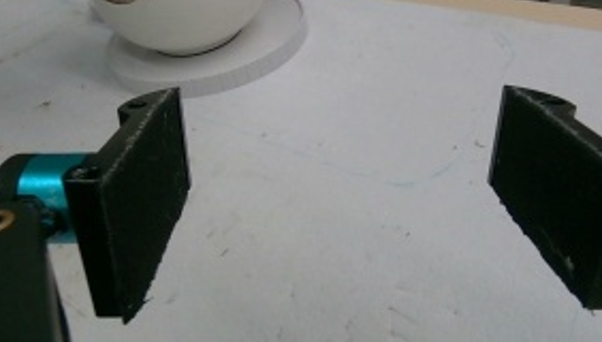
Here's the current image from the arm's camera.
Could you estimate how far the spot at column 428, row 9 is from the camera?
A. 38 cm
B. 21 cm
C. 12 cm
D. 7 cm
A.
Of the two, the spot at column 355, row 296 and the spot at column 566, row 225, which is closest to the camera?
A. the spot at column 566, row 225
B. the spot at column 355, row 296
A.
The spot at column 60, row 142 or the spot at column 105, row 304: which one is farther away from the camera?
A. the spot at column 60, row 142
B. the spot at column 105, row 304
A.
